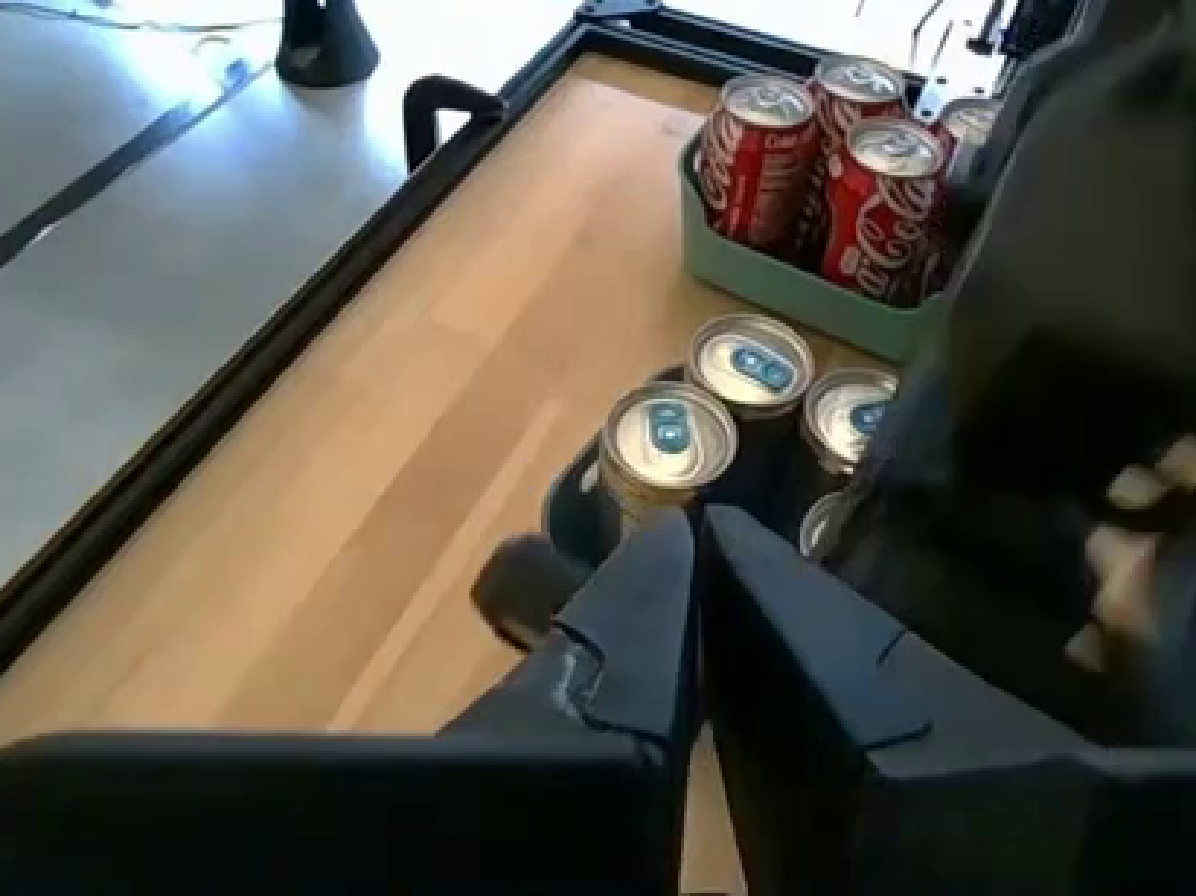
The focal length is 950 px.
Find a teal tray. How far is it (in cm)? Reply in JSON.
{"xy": [880, 327], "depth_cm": 56.8}
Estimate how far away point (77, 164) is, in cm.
209.0
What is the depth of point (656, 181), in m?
0.707
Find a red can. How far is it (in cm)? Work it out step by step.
Location: (886, 167)
Opposite edges: (871, 295), (889, 121)
Size in pixels = √((889 − 871)² + (295 − 121)²) = 175 px
Real size ≈ 10.1 cm
Distance from the camera = focal length × real size / size in pixels = 950 × 10.1 / 175 = 54.8 cm
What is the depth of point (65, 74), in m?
2.335
